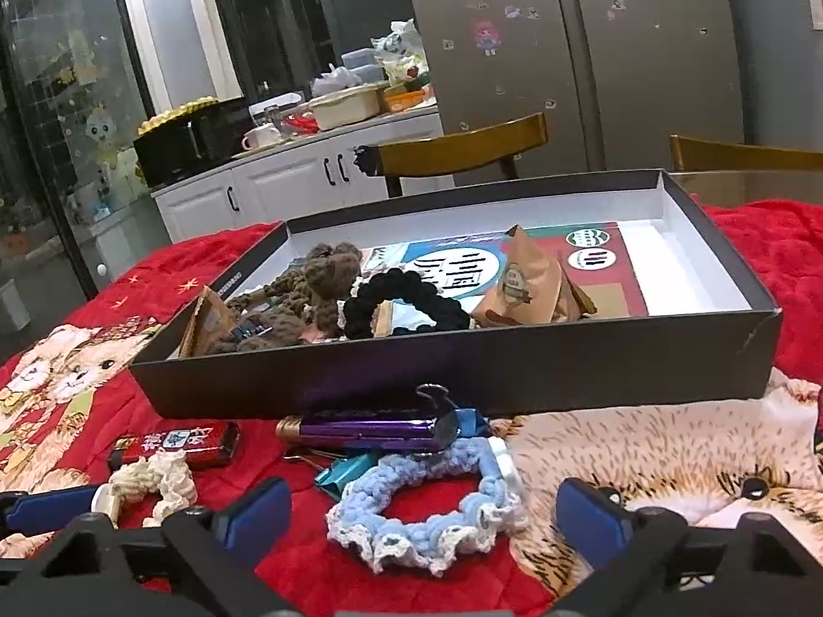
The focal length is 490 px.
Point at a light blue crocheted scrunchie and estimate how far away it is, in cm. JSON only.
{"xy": [357, 522], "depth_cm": 15.7}
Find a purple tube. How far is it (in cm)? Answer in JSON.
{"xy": [396, 434], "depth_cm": 18.2}
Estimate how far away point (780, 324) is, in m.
0.146
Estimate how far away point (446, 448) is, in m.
0.178
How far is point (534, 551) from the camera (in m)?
0.147
